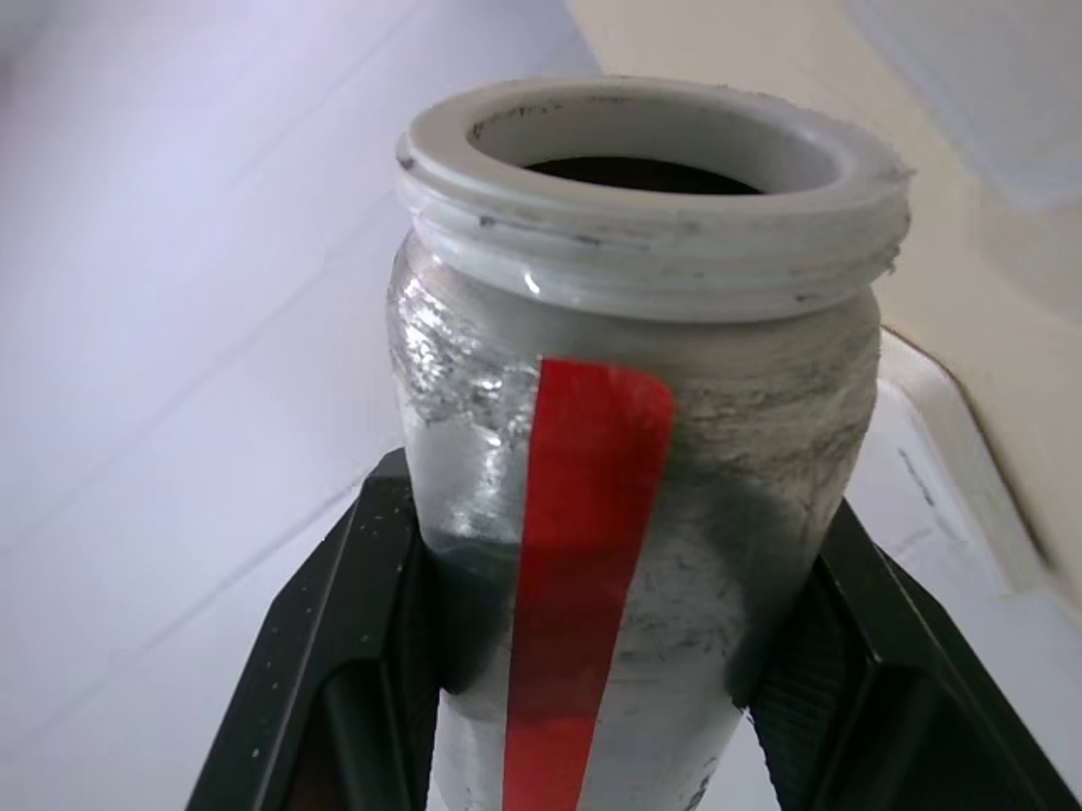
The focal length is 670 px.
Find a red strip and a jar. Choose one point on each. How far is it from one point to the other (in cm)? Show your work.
Red strip: at (602, 418), depth ≈ 5.3 cm
Jar: at (688, 237), depth ≈ 4.9 cm
Offset in the image plane ≈ 1.5 cm
Depth offset = 5.3 - 4.9 = 0.4 cm
Distance = sqrt(offset in the image plane^2 + depth offset^2) = sqrt(1.5^2 + 0.4^2) = 1.6 cm
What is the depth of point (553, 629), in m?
0.062
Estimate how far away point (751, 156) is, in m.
0.065
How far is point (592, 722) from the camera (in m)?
0.070
